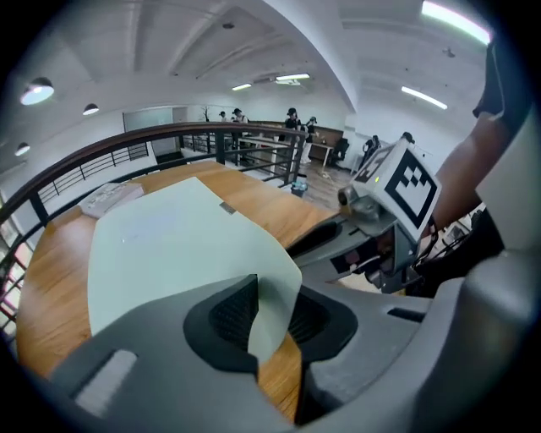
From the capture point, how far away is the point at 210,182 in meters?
0.466

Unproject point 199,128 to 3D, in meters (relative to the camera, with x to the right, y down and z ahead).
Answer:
(-0.453, -0.556, 0.678)

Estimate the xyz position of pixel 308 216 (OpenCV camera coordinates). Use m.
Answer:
(0.118, 0.010, 0.372)

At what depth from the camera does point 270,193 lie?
45.6 centimetres

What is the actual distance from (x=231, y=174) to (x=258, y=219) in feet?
1.103

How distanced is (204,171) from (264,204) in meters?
0.382

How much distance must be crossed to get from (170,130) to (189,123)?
0.133m

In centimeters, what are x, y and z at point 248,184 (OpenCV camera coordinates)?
(-8.1, -11.3, 49.2)

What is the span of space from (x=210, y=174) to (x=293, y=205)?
39.4 cm

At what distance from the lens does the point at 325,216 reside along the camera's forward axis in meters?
0.388

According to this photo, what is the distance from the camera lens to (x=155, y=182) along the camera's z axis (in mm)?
431

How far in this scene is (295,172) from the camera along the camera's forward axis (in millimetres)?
2013

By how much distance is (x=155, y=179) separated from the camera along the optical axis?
1.484ft

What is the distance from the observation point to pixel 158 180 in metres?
0.446

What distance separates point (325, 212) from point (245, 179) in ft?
1.138

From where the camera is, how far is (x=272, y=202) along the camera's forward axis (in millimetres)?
406

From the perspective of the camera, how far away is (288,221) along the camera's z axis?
339 millimetres
